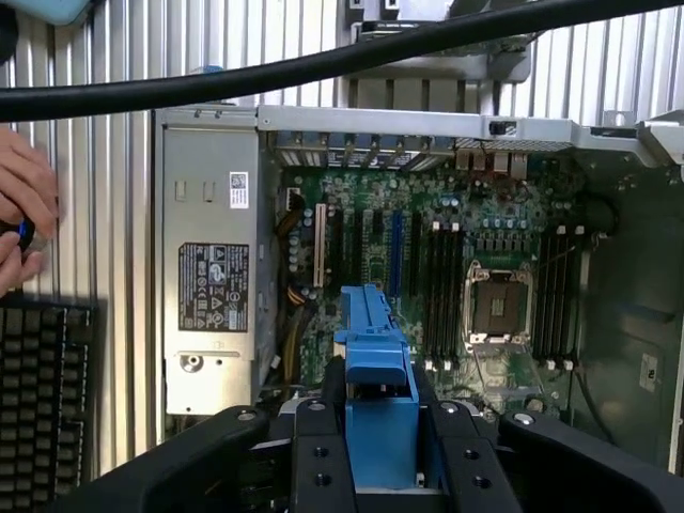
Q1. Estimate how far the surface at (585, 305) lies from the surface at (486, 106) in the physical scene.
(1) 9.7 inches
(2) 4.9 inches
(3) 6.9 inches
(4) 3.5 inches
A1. 1

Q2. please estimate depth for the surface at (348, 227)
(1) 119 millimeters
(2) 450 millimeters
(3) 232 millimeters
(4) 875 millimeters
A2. 2

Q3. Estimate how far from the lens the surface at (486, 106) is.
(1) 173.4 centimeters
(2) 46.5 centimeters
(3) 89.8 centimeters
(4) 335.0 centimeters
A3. 2

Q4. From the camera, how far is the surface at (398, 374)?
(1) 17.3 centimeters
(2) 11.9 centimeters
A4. 2

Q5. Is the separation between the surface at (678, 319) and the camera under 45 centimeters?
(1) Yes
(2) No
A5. 1

